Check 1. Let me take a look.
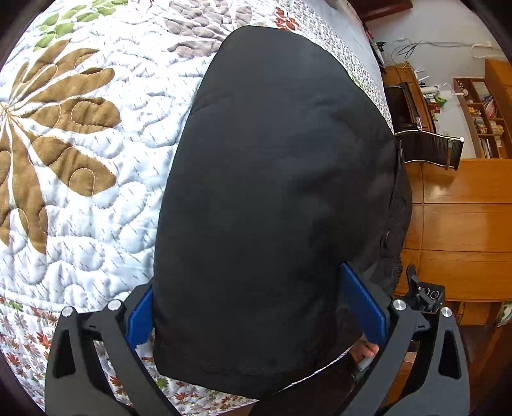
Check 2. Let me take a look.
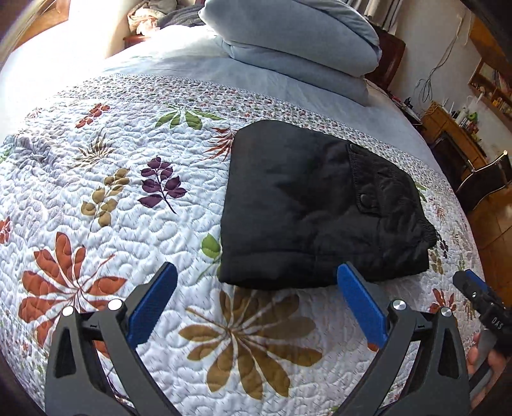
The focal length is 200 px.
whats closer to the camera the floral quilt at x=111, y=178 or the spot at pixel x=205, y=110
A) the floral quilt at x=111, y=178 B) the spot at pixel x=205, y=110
A) the floral quilt at x=111, y=178
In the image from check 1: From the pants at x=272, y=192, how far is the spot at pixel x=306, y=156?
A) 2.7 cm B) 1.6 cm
A) 2.7 cm
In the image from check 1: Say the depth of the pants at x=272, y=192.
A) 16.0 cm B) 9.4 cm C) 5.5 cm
B) 9.4 cm
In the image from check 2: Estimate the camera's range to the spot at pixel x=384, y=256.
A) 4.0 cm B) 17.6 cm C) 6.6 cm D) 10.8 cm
B) 17.6 cm
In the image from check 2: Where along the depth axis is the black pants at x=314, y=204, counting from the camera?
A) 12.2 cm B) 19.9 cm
B) 19.9 cm
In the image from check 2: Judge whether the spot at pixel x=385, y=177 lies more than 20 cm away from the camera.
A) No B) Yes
B) Yes
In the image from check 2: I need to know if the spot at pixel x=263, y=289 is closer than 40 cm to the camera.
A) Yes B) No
A) Yes
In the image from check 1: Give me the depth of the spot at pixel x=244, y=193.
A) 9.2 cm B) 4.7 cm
A) 9.2 cm
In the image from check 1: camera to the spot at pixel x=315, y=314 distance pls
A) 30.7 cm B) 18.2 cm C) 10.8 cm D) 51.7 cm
C) 10.8 cm
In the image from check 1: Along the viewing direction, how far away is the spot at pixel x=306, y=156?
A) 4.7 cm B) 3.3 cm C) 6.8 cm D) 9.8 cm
D) 9.8 cm
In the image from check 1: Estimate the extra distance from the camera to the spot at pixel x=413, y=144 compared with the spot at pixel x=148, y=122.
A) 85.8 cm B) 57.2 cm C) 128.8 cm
A) 85.8 cm
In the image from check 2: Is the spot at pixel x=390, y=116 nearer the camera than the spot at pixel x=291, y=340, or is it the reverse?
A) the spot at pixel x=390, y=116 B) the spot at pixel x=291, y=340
B) the spot at pixel x=291, y=340
